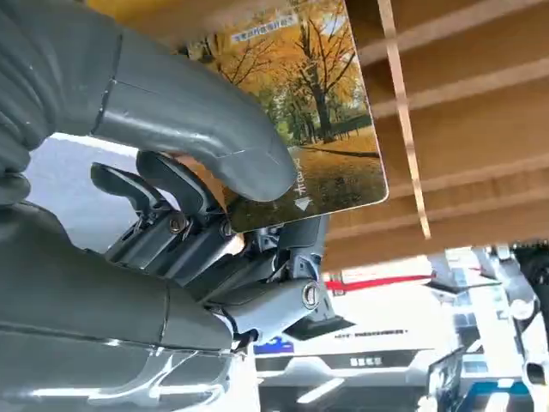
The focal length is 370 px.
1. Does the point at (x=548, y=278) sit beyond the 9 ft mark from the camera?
No.
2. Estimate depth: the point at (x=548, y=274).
About 5.6 ft.
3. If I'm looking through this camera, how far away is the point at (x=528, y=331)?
About 5.1 ft.
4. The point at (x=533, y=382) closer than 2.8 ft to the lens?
No.
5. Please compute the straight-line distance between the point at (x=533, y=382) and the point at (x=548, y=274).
About 1.6 ft.
